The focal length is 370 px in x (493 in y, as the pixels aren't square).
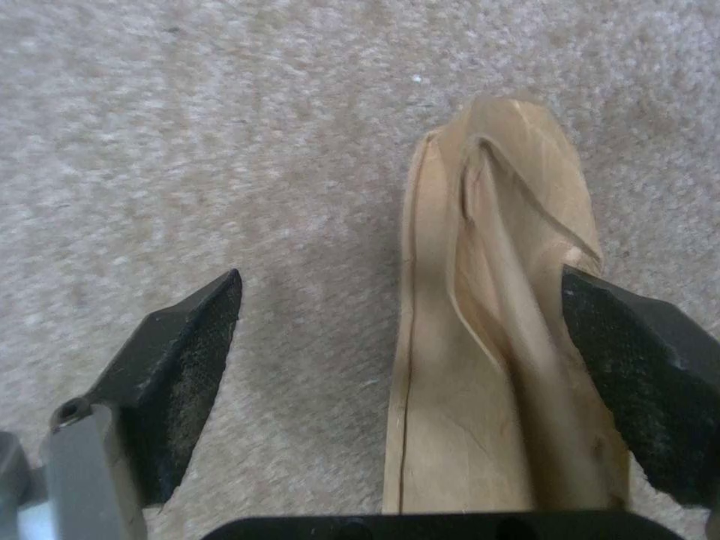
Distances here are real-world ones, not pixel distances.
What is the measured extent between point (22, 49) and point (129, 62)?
0.041 m

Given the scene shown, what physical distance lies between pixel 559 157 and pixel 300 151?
0.097 meters

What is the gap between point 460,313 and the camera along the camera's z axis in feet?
0.436

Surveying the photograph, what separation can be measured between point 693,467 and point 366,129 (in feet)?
0.403

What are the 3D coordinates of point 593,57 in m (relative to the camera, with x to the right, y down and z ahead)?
(0.095, -0.066, 0.149)

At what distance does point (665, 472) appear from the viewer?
77mm

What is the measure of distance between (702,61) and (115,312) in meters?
0.254

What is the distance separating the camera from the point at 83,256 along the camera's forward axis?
0.148m

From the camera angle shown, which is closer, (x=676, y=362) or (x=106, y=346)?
(x=676, y=362)

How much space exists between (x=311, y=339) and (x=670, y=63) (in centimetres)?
17.1

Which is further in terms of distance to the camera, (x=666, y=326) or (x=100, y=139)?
(x=100, y=139)

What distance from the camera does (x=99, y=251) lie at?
0.148 meters

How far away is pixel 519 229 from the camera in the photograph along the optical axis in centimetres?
12.9

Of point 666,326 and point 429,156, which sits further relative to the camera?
point 429,156

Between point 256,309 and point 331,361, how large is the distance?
0.035m

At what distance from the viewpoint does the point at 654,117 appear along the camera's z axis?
0.494 ft

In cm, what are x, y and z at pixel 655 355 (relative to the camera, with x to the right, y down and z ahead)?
(6.4, 1.4, 7.9)

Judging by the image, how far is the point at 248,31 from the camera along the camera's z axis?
0.478 ft

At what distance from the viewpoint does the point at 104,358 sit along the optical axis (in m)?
0.151

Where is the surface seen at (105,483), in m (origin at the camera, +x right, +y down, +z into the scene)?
(-0.043, 0.027, 0.060)

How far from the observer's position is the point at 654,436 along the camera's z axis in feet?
0.262
